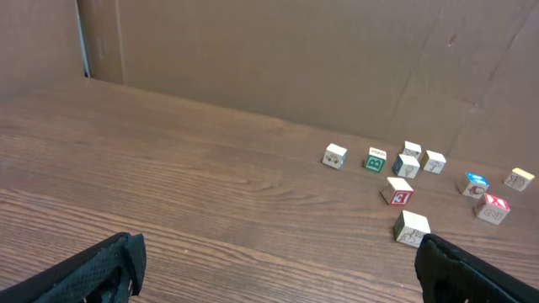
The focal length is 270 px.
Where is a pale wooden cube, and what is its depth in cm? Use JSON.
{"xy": [413, 228], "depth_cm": 32.4}
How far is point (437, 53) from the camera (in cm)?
51.8
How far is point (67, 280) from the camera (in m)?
0.064
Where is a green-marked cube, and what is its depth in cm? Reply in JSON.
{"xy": [375, 162], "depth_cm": 47.9}
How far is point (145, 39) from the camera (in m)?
0.632
